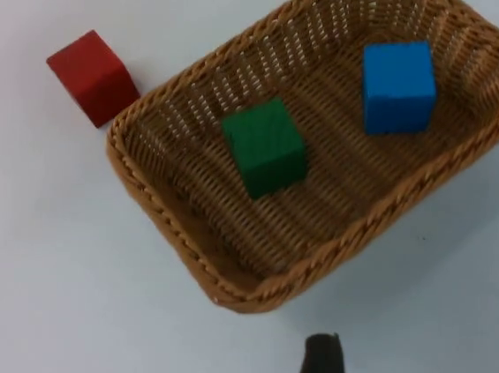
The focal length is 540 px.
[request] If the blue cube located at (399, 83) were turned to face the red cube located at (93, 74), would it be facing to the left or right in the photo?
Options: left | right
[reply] left
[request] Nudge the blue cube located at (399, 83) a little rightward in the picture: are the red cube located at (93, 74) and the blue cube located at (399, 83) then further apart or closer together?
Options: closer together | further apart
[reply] further apart
